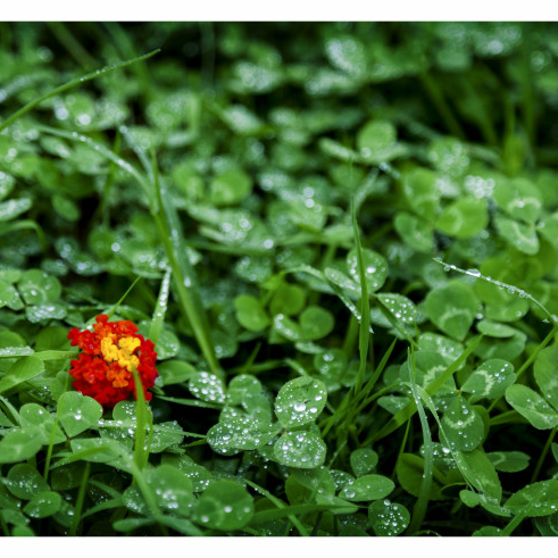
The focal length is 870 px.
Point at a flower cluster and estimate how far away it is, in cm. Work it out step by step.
Location: (111, 360)
Edge pixels: (69, 331), (150, 392)
Size in the image = √((150 − 69)² + (392 − 331)²) = 101 px
True size ≈ 3.1 cm
Distance from the camera = focal length × true size / size in the image = 870 × 3.1 / 101 = 26.7 cm
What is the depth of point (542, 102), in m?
0.43
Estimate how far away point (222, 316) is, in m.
0.32
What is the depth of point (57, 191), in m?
0.35
